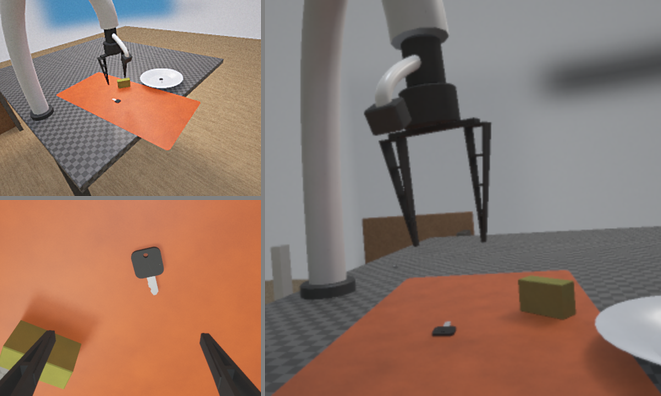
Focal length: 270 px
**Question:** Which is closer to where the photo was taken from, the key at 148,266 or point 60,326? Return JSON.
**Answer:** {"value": "key at 148,266"}

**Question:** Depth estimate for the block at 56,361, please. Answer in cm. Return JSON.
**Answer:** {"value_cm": 23.6}

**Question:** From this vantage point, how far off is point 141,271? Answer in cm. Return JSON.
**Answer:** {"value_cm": 22.4}

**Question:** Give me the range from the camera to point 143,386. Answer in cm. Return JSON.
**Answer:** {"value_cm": 29.7}

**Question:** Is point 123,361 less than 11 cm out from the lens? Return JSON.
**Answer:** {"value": false}

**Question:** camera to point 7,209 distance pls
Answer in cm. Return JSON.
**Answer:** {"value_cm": 20.6}

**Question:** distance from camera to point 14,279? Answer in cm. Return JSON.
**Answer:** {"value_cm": 23.6}

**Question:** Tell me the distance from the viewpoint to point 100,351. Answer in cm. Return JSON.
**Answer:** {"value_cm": 27.4}

